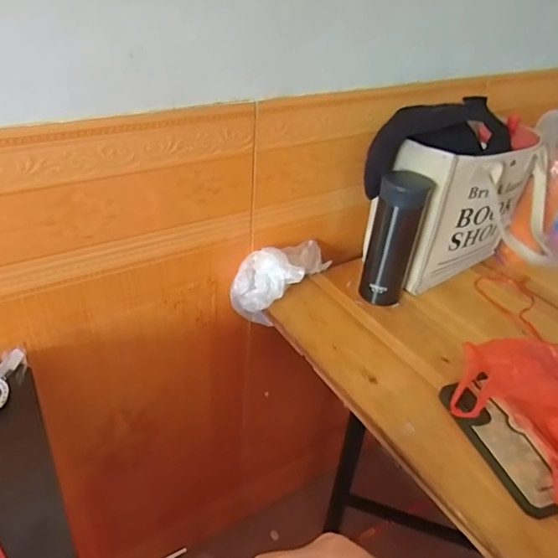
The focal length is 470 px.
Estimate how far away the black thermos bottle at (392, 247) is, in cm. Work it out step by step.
Edge pixels: (413, 171), (370, 303)
Actual size ≈ 20.1 cm
Size in the image = √((413 - 370)² + (303 - 171)²) = 139 px
Depth = focal length · actual size / size in the image = 470 · 20.1 / 139 = 68.0 cm
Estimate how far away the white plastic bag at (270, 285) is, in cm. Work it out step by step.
Edge pixels: (313, 240), (239, 315)
Actual size ≈ 16.1 cm
Size in the image = √((313 - 239)² + (315 - 240)²) = 105 px
Depth = focal length · actual size / size in the image = 470 · 16.1 / 105 = 72.1 cm
